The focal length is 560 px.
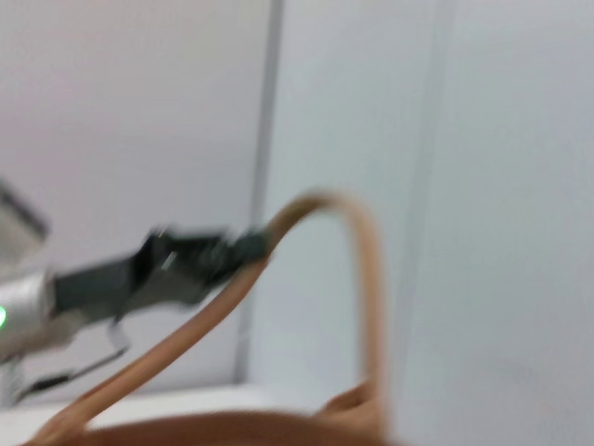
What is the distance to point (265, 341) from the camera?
2.899ft

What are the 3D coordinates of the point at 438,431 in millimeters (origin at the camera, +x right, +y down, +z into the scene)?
(130, 199, 544)

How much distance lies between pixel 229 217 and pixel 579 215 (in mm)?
576

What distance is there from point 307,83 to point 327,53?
0.06 metres

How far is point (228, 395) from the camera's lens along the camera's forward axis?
89.5cm

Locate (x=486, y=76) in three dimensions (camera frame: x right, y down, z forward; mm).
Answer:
(169, -136, 521)

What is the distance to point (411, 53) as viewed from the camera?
0.61 m

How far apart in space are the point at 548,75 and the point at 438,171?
0.14 m

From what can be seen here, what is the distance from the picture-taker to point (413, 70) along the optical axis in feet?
2.00

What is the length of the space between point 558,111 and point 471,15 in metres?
0.14

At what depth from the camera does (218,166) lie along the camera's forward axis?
0.89 m

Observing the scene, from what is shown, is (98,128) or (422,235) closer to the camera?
(422,235)

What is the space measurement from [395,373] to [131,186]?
47.9 cm

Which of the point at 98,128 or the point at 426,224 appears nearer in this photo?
the point at 426,224

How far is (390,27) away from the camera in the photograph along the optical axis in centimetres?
64.8

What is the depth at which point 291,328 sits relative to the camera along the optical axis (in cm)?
82.2

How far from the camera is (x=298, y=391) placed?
0.80m

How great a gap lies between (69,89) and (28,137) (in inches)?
3.36

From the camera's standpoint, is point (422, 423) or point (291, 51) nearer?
point (422, 423)

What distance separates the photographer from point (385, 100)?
0.65 m

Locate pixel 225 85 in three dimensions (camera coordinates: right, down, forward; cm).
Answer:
(-12.0, -21.7, 87.8)
